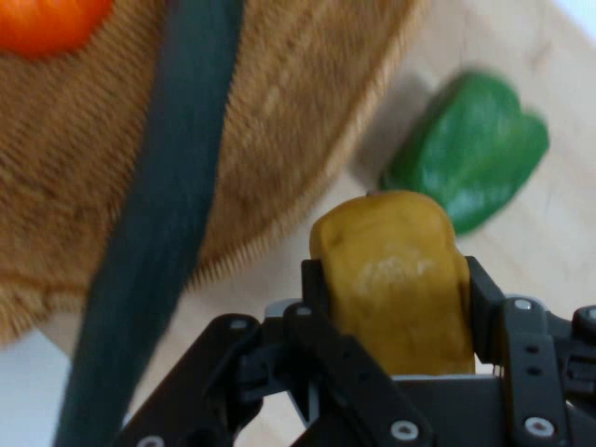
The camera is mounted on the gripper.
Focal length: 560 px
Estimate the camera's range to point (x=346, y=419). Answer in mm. 102
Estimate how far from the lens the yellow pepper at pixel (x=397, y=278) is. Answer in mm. 170
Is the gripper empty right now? No, it's holding something.
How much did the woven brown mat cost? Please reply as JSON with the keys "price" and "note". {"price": null, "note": "The photo doesn't show what the mat cost."}
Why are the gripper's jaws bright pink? They aren't pink; they're black.
